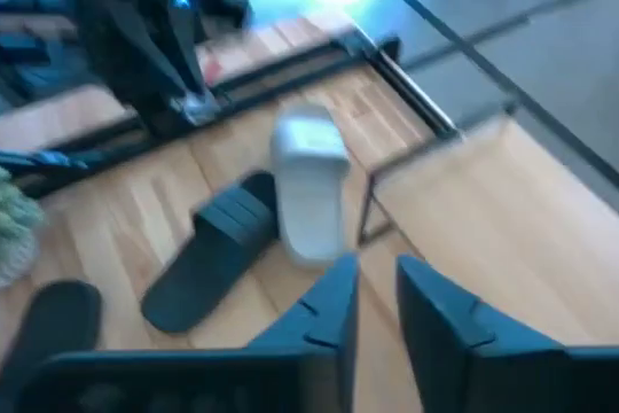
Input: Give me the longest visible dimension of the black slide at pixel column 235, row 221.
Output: 22.5 centimetres
